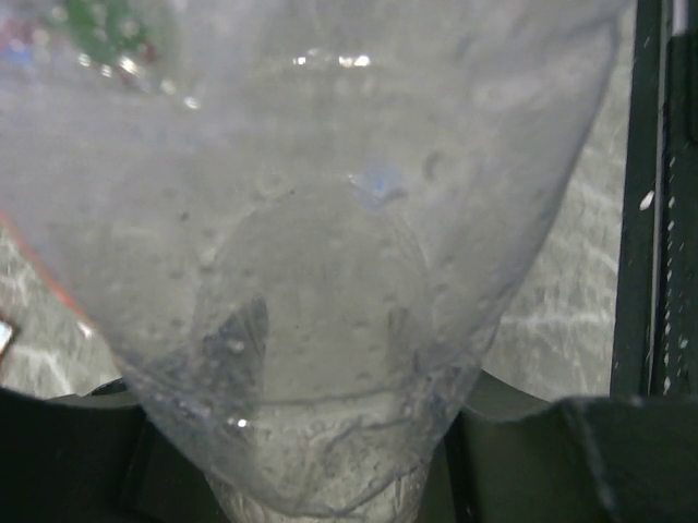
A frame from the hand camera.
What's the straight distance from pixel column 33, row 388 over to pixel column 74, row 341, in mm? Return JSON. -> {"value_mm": 50}
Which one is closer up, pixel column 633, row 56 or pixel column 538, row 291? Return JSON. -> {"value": "pixel column 538, row 291"}
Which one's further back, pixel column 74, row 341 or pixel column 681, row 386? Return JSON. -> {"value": "pixel column 74, row 341"}
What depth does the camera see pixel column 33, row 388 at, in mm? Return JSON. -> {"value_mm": 359}
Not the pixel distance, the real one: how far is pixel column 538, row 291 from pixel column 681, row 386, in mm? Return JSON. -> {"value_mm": 112}
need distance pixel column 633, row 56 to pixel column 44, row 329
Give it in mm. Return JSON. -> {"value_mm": 586}
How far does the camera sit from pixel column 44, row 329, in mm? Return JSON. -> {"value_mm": 375}
